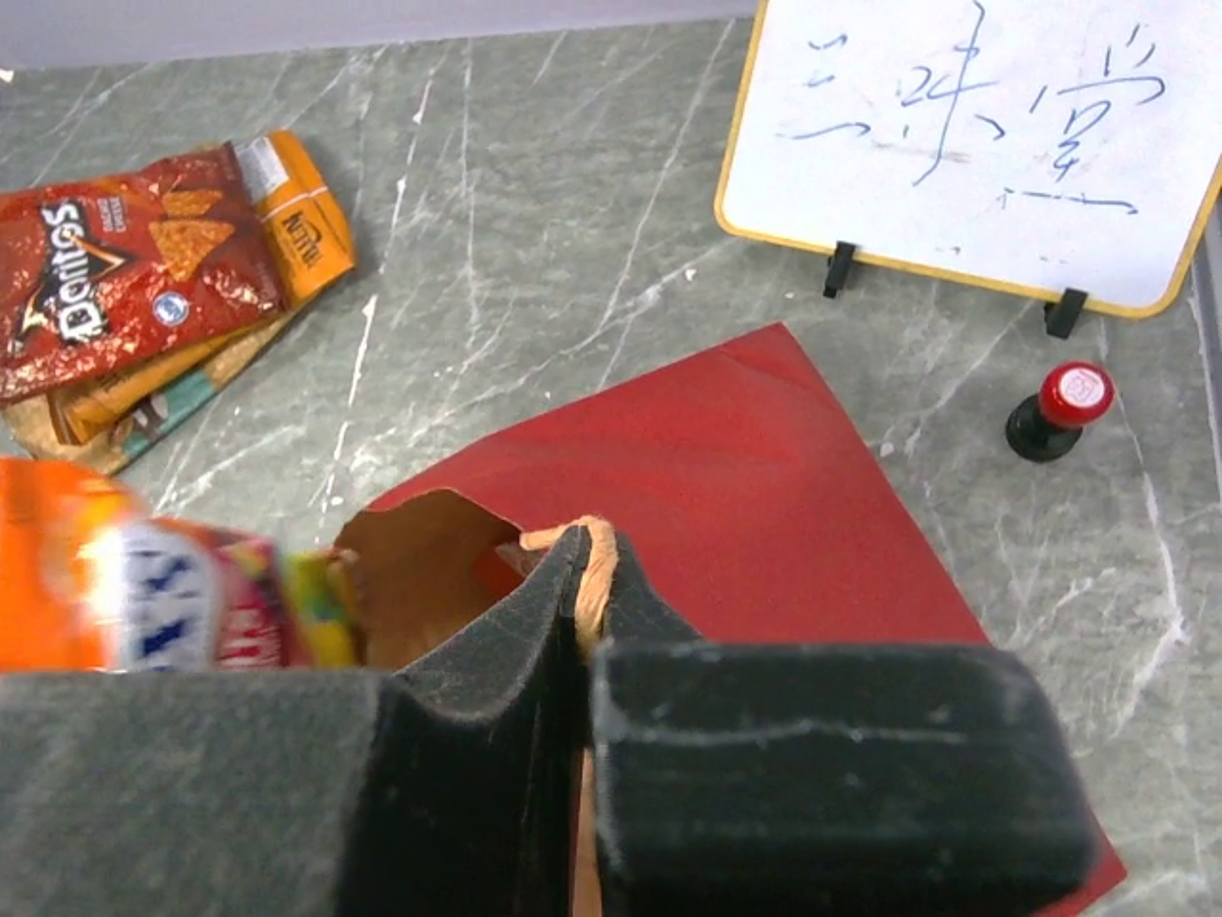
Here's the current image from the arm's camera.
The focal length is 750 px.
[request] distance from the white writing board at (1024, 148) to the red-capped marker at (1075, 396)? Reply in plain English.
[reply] The straight-line distance between the white writing board at (1024, 148) and the red-capped marker at (1075, 396) is 6.7 inches.
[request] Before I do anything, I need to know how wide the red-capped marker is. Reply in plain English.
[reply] From the image, the width of the red-capped marker is estimated at 1.3 inches.
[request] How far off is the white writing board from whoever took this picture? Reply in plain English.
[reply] The white writing board is at a depth of 18.5 inches.
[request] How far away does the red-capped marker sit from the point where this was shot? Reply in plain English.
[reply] Relative to the camera, the red-capped marker sits at a depth of 16.2 inches.
